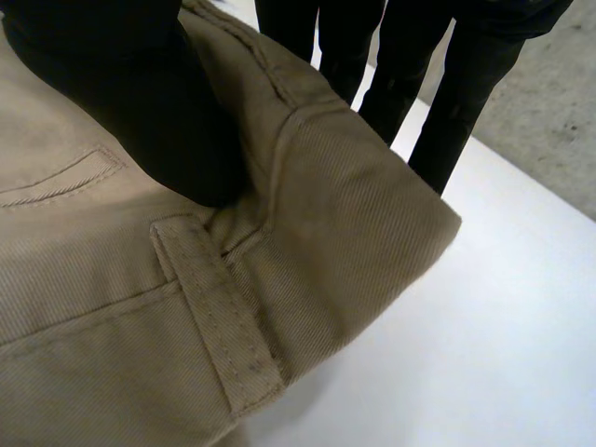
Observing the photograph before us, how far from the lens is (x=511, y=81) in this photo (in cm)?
49.1

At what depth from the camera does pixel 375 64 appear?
60.3cm

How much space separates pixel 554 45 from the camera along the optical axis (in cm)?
45.1

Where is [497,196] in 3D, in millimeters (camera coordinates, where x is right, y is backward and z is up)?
(229, -411, 27)

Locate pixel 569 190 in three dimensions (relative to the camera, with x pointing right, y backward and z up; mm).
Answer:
(369, -487, 40)

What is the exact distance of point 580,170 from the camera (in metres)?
0.473

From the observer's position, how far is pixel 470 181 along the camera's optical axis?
1.357 feet

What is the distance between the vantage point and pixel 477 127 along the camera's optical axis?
21.03 inches

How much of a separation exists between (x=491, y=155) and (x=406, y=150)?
0.178 metres

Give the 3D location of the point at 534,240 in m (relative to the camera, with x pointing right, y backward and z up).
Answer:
(0.242, -0.367, -0.020)

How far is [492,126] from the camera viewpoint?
0.522 m

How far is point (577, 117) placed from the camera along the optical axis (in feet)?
1.505

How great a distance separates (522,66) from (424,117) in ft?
0.450

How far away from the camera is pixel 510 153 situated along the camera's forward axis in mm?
518
